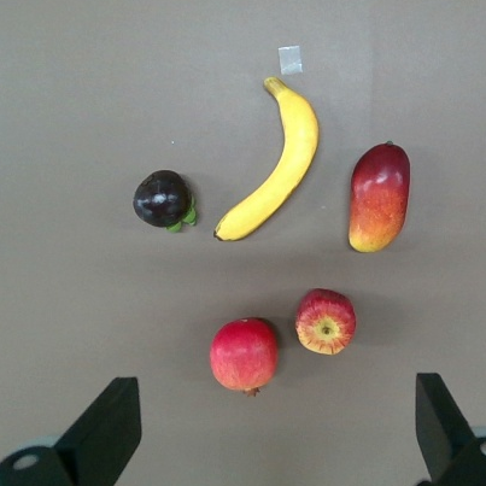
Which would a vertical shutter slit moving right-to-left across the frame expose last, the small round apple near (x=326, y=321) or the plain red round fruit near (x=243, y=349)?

The plain red round fruit

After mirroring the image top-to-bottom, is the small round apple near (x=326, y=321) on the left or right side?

Right

